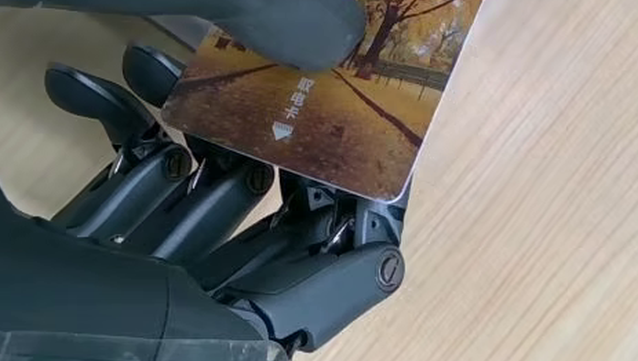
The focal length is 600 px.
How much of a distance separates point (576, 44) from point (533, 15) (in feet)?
0.072

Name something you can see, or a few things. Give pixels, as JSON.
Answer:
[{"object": "hotel card", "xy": [414, 15]}]

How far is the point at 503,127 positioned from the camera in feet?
0.705

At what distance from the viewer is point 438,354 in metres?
0.228

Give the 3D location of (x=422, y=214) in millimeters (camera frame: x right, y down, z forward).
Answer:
(37, 12, 213)

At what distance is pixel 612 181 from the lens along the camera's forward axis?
9.16 inches

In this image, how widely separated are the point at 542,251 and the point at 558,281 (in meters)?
0.016

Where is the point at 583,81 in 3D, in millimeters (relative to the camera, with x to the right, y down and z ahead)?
(102, -38, 220)

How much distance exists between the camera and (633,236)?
0.791 feet

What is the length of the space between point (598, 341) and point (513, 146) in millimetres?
97

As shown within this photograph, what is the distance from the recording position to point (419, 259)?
0.711ft

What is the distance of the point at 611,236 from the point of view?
0.238 metres

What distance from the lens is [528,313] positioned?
0.235 m

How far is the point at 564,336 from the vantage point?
24.2cm

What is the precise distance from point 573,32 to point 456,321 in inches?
4.65
